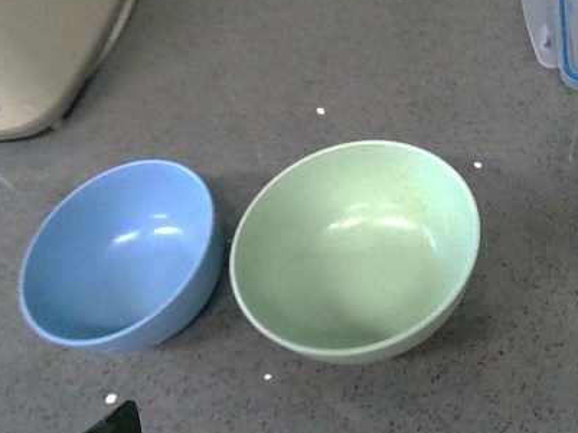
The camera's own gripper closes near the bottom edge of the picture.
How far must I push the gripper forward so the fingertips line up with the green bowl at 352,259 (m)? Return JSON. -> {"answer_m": 0.24}
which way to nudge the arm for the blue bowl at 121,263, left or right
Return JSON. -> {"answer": "left"}
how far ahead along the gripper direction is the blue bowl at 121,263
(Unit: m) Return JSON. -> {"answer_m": 0.28}
